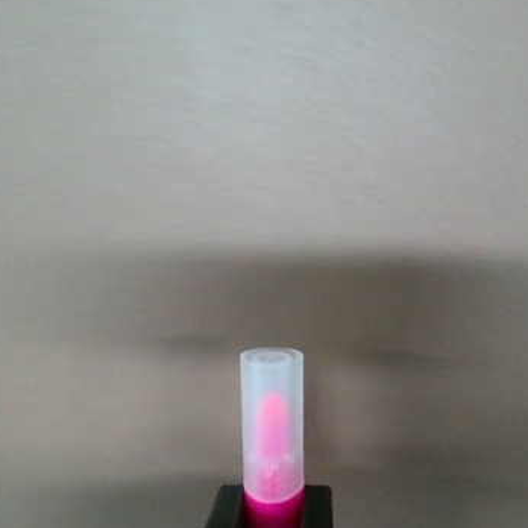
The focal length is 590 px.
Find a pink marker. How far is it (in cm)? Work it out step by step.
Position in the image: (272, 413)
Edge pixels: (245, 503), (301, 502)
Apparent size = √((301 − 245)² + (503 − 502)²) = 56 px
Actual size ≈ 1.4 cm
Distance = focal length × actual size ÷ apparent size = 590 × 1.4 ÷ 56 = 14.8 cm
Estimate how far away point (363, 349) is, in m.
0.172
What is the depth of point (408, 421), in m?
0.177
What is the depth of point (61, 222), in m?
0.165
